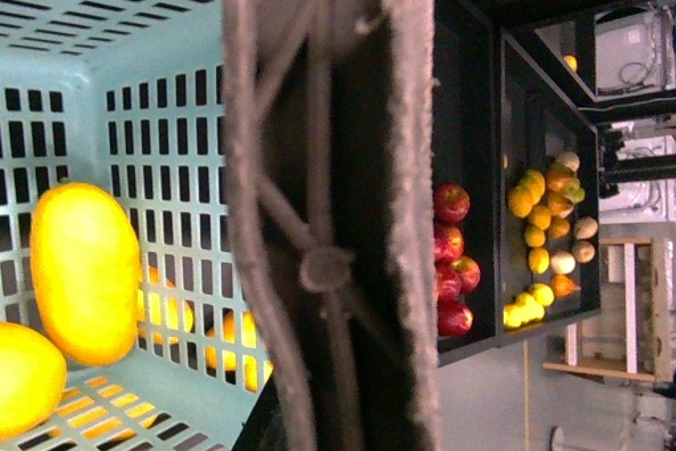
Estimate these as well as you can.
Query: Teleop here, how wide is the mango @ (85, 271) so I can set the jaws? Tell me briefly.
Result: It measures about 0.060 metres.
Query: Longest side of the mango @ (85, 271) — how long? Tell me briefly.
Result: 0.101 metres or so.
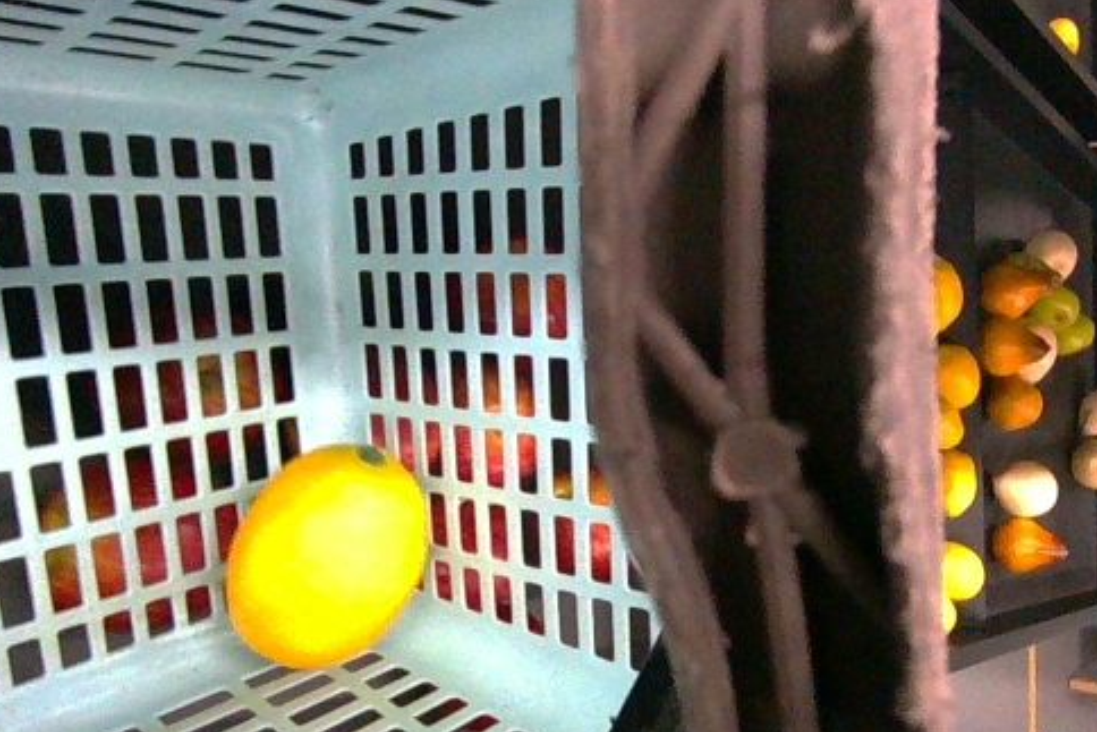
Query: Teleop here, how wide is the lemon @ (329, 556) so I can set the jaws? Tell me briefly.
Result: It measures about 0.064 metres.
